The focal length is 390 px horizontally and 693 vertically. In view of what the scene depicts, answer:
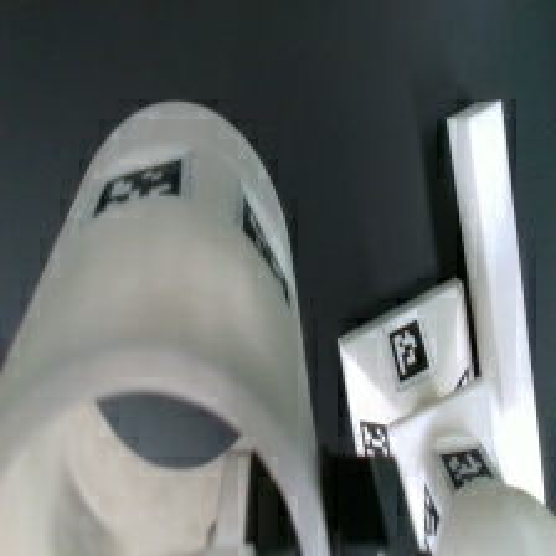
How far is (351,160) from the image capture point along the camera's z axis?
0.875ft

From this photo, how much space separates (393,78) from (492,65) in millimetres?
66

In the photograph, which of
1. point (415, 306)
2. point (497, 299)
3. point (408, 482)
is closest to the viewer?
point (408, 482)

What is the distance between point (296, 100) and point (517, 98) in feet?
0.487

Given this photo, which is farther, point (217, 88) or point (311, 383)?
point (311, 383)

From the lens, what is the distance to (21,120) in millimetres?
259

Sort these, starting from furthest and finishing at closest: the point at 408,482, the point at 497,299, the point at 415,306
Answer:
the point at 415,306 > the point at 497,299 > the point at 408,482

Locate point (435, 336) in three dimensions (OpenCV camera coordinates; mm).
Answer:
(104, 24, 265)

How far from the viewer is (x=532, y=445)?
26.2cm

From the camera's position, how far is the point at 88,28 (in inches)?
9.92

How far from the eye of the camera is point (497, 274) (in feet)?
0.806

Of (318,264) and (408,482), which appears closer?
(408,482)

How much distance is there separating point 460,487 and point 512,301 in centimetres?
9.5

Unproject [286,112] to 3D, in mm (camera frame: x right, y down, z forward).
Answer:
(3, -60, 261)

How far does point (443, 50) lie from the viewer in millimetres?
259

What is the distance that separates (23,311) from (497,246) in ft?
1.038

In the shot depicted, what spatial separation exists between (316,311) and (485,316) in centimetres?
10.9

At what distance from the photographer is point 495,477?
191mm

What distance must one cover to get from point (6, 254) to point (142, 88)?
4.58 inches

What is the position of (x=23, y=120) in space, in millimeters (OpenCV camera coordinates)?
(-170, -57, 259)

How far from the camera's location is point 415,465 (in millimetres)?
225

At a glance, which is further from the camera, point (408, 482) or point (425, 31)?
point (425, 31)

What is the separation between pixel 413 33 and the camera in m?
0.257
